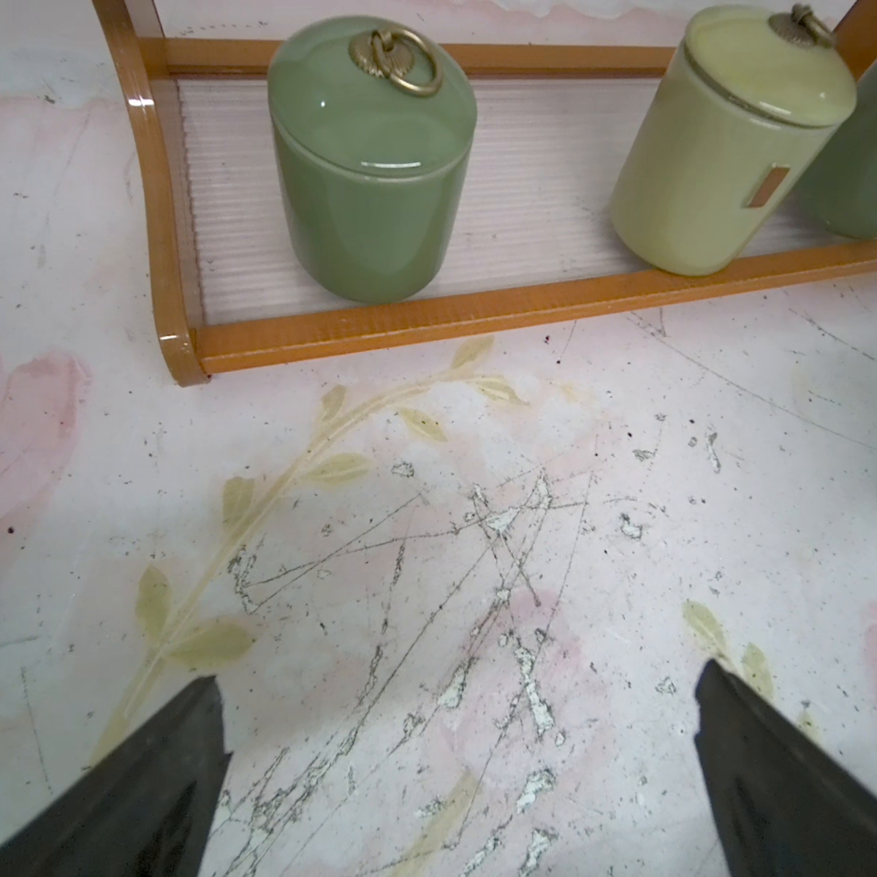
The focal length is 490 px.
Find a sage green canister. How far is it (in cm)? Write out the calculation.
Pixel: (373, 111)
Endpoints: (279, 172), (471, 144)
Span in the image = sqrt((471 - 279)^2 + (172 - 144)^2) = 194 px
True span: about 6.9 cm
Depth = focal length * true span / span in the image = 490 * 6.9 / 194 = 17.4 cm
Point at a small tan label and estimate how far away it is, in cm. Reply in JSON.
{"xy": [777, 172], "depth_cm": 21.5}
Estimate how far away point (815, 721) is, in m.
0.220
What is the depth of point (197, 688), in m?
0.090
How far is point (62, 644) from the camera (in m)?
0.178
